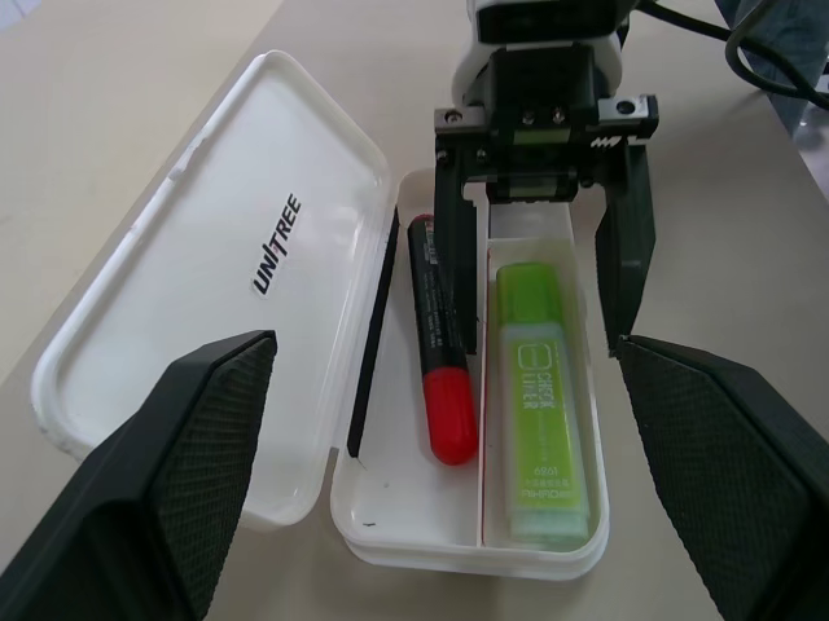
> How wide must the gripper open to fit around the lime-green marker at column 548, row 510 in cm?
2.4
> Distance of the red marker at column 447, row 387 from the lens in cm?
19.0
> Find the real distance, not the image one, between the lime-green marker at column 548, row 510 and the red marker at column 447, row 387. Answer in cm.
5.5
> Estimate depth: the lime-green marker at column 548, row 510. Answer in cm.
15.7
